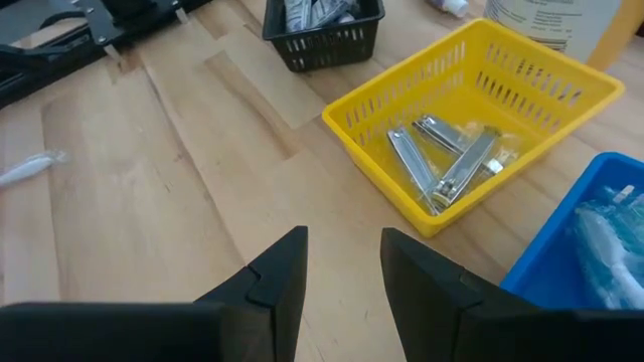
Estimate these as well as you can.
Fingertips to the yellow tray at column 564, row 96: how far?
[A] 21 centimeters
[B] 46 centimeters
[C] 216 centimeters
[D] 99 centimeters
Answer:
A
